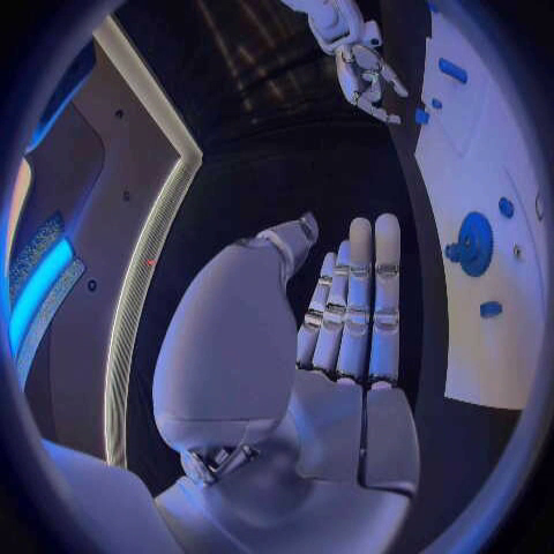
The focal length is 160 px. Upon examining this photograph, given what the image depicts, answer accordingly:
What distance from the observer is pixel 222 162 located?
1.17 meters

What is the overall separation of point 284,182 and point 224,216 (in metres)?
0.39

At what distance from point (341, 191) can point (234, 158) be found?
914 millimetres

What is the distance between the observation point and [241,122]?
1098 millimetres

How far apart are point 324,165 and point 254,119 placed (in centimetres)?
80.3

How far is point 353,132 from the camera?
2.610 ft

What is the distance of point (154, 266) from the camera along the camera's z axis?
0.97 metres

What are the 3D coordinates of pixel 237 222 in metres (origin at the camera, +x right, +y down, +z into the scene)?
(-0.235, -0.247, 0.832)

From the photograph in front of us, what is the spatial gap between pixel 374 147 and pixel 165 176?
1582 mm

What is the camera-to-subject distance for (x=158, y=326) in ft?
2.59

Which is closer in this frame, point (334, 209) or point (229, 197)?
point (334, 209)

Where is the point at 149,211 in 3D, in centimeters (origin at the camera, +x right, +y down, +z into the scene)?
(-104.6, -42.3, 95.0)

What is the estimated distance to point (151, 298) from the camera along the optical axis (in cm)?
89.0

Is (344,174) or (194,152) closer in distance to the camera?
(344,174)

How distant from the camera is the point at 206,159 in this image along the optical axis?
1326 mm

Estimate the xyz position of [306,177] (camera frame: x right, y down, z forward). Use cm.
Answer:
(14.9, -43.9, 77.8)

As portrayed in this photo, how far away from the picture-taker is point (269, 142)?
102.9 centimetres

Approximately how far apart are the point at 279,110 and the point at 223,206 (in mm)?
796

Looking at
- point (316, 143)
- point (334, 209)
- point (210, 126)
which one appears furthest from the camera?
point (210, 126)

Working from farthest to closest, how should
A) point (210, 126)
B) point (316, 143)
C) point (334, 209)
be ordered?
point (210, 126)
point (316, 143)
point (334, 209)

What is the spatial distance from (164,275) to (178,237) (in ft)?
0.82

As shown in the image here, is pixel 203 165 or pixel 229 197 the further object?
pixel 203 165

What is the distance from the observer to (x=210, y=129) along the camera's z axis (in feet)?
3.83
